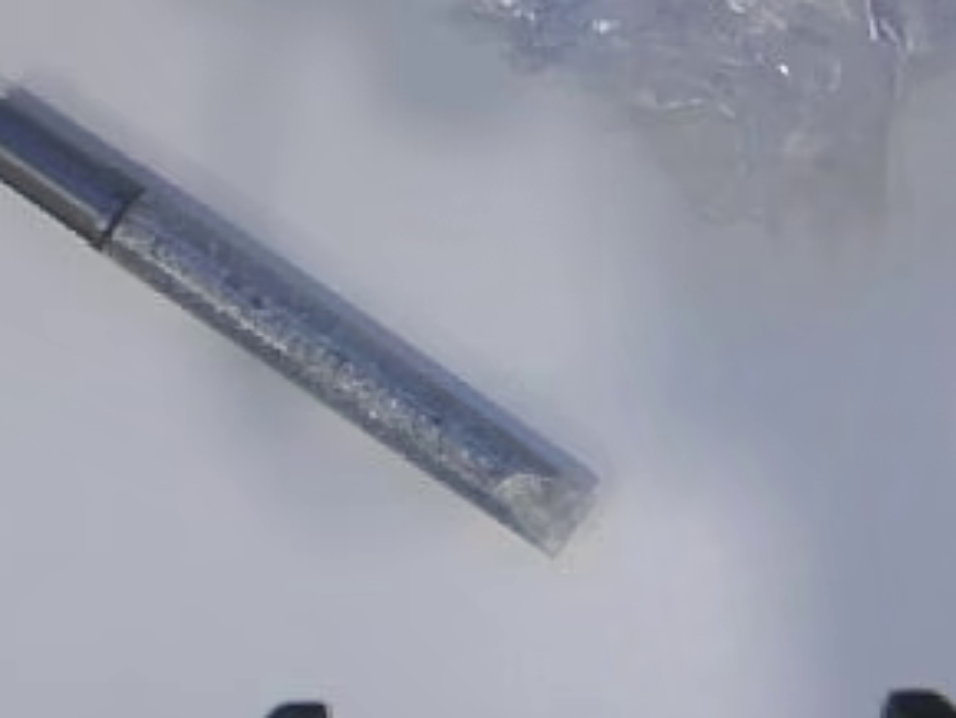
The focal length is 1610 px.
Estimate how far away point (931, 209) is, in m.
0.292
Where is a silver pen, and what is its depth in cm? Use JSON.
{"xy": [159, 235], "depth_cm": 28.6}
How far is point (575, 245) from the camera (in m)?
0.295
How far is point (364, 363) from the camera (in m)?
0.290
